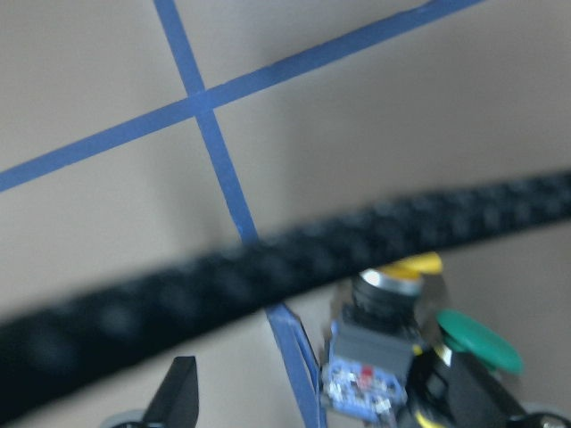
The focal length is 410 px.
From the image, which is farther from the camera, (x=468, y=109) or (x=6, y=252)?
(x=6, y=252)

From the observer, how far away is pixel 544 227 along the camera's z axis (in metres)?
0.196

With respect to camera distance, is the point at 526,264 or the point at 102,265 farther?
the point at 102,265

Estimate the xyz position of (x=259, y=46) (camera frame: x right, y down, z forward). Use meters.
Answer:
(-0.014, -0.083, 0.204)

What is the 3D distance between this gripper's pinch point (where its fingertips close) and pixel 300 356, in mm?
57

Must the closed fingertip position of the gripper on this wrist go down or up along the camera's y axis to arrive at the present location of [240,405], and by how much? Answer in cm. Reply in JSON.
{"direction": "down", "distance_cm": 4.4}

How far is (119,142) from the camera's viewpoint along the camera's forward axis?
0.216 m

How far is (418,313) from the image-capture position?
20.6 cm

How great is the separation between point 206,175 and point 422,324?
132mm

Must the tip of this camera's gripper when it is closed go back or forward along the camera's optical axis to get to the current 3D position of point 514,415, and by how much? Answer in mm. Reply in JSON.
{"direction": "back", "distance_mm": 51}

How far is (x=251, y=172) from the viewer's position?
210 millimetres

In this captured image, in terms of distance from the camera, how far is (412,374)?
7.22 inches

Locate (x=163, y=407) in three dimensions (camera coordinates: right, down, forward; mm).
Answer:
(-34, 52, 113)

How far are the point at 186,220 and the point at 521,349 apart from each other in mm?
179

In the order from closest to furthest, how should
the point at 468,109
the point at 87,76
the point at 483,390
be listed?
the point at 483,390 → the point at 468,109 → the point at 87,76

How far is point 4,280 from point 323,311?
0.179 metres

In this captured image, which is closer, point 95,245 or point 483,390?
point 483,390

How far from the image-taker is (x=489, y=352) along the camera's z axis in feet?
0.573

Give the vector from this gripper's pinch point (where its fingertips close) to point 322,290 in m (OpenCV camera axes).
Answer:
(0.005, -0.019, 0.050)

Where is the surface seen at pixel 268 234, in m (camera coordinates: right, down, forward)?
(-0.010, 0.009, 0.211)

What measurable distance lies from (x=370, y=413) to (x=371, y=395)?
0.011 meters

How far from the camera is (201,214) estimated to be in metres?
0.215

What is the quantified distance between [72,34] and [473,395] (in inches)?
9.47

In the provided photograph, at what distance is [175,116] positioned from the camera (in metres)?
0.212

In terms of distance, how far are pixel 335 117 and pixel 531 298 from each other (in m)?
0.129

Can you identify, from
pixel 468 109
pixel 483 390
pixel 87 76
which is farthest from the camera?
pixel 87 76

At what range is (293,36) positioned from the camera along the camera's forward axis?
7.94 inches
